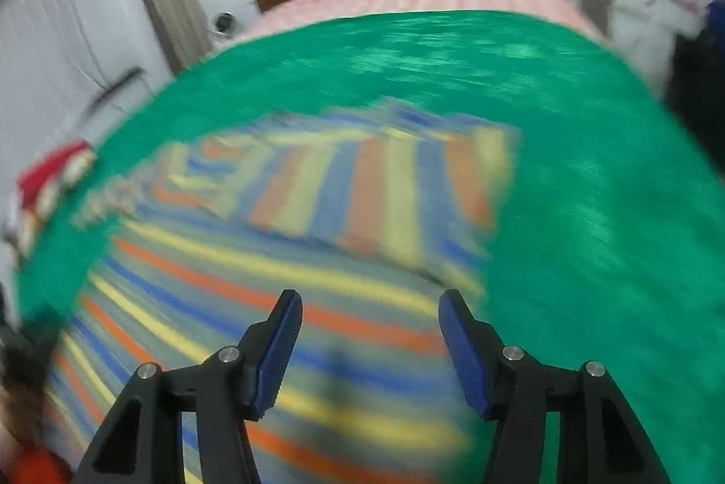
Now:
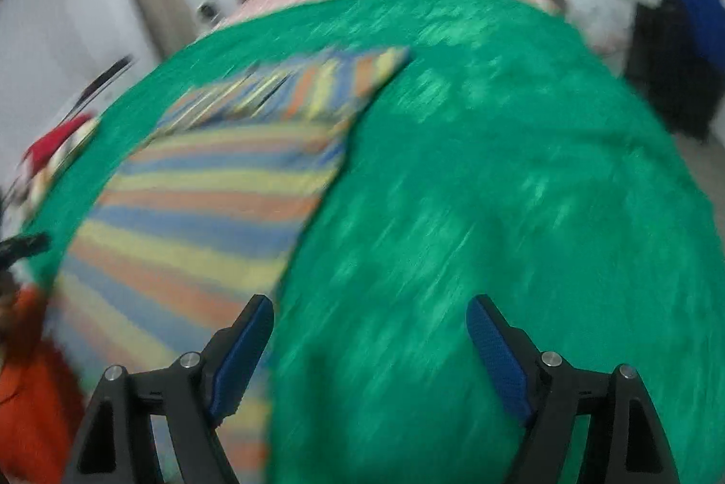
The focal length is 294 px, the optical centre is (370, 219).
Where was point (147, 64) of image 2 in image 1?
[159, 77]
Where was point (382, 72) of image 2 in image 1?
[503, 168]
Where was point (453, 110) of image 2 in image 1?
[613, 264]
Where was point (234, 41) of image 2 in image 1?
[255, 63]
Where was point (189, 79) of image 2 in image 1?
[200, 115]
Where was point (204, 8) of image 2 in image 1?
[220, 18]
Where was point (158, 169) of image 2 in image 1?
[159, 295]
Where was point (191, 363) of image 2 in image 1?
on the gripper
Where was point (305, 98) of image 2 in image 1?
[389, 206]
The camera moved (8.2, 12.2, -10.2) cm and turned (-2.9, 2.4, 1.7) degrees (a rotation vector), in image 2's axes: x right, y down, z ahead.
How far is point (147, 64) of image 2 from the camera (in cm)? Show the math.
In image 1: (159, 77)
Lens distortion: too large to triangulate
Estimated depth ≈ 168.7 cm
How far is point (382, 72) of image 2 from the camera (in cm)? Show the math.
In image 1: (503, 168)
Lens distortion: too large to triangulate
Estimated depth ≈ 32.2 cm
